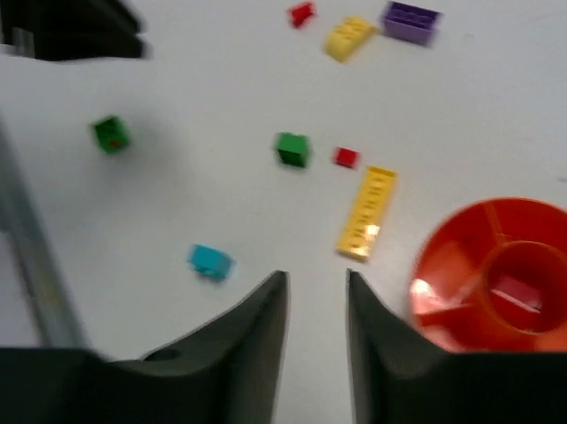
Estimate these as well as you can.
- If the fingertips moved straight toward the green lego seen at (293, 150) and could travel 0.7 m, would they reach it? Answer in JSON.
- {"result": true}
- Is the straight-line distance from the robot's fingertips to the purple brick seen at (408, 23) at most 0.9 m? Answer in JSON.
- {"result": true}
